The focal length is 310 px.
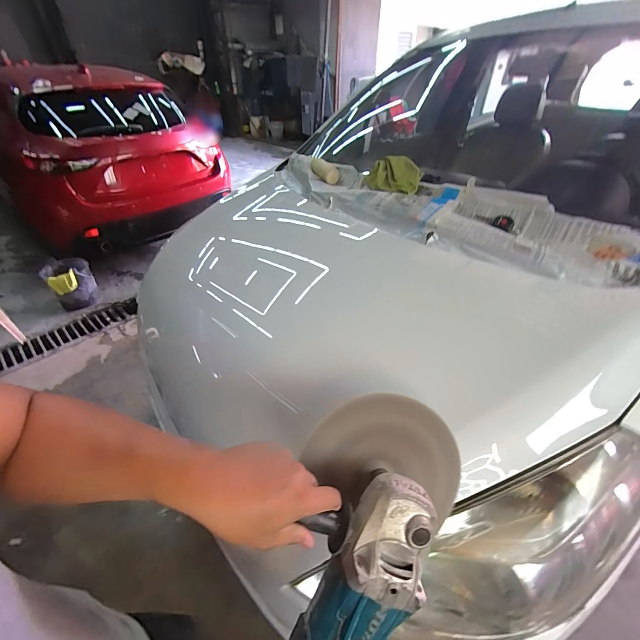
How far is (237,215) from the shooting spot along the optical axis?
72.63 inches

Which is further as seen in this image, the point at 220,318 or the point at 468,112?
the point at 468,112

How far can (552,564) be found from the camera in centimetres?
49.2

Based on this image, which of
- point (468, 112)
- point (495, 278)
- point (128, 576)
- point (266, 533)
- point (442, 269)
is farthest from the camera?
point (468, 112)

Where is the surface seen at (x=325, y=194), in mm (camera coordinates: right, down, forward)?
(16, -404, 1013)

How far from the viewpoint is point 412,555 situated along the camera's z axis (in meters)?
0.334

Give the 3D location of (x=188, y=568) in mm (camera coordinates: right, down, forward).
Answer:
(-517, 976, 1233)

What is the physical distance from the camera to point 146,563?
122.3cm

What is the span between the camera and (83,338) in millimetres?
2323

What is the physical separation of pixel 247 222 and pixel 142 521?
159.4cm

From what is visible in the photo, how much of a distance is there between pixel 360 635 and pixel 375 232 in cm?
155.7

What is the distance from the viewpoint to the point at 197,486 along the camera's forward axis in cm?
29.1

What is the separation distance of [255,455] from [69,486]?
0.169 metres

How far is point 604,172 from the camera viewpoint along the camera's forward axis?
3.518 feet

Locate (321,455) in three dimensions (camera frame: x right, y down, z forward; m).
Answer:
(0.003, 0.180, 0.417)

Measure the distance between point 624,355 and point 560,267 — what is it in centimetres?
20.6

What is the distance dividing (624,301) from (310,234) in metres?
1.564

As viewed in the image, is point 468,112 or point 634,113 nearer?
point 634,113

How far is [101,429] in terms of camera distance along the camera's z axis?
0.307 m

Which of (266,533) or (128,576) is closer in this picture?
(266,533)

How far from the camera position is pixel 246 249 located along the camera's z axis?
76.25 inches

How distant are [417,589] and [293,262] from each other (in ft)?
5.460

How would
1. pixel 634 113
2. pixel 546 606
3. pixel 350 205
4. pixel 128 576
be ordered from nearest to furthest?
1. pixel 546 606
2. pixel 350 205
3. pixel 128 576
4. pixel 634 113
